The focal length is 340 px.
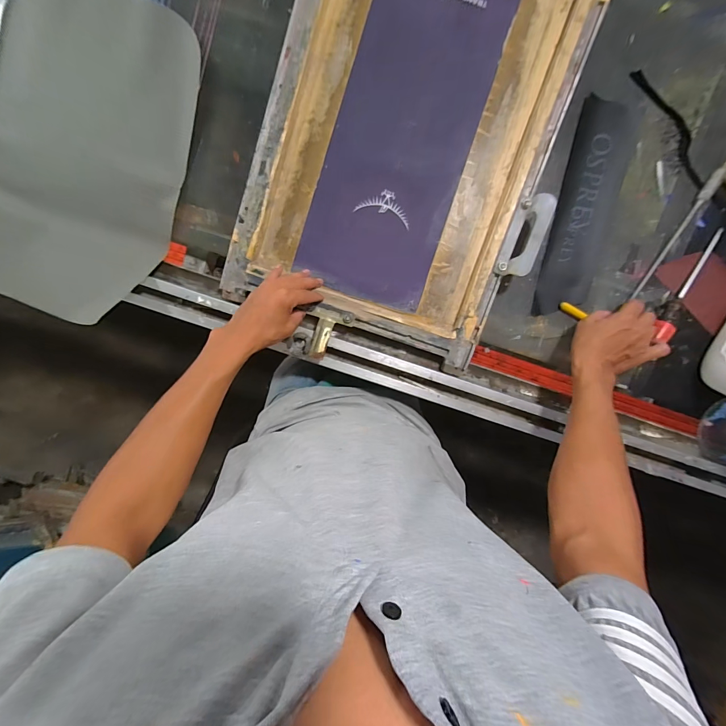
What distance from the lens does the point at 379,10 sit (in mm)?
495

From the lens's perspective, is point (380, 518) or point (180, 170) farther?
point (180, 170)

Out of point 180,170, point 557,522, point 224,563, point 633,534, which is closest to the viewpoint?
point 224,563

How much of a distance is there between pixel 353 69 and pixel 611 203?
445mm

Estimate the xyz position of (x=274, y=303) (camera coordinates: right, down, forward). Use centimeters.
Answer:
(-12.0, -8.0, 45.7)

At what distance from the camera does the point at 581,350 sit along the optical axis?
1.611ft

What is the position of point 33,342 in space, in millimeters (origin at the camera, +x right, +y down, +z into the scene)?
(-1318, -83, 1356)

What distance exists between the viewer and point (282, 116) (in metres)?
0.506

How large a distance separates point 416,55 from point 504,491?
1639 mm

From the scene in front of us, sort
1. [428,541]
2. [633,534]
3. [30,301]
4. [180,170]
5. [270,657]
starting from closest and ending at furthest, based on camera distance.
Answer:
[270,657]
[428,541]
[633,534]
[30,301]
[180,170]

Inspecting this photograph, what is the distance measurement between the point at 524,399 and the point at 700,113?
49.2 centimetres

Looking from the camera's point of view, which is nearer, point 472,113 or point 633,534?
point 633,534

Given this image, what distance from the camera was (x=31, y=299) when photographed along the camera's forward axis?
473 millimetres

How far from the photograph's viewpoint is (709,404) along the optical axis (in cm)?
56.4

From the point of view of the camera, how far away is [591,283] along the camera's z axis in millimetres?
541

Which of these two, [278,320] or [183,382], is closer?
[183,382]

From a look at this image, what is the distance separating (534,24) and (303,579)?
29.41 inches

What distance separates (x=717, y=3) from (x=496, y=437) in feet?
4.693

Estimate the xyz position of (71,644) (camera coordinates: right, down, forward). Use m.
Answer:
(-0.157, 0.151, 0.182)

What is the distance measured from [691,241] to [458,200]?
367mm

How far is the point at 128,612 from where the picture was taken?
194mm

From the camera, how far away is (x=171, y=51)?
0.510 m

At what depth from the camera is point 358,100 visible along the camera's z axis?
0.514 metres
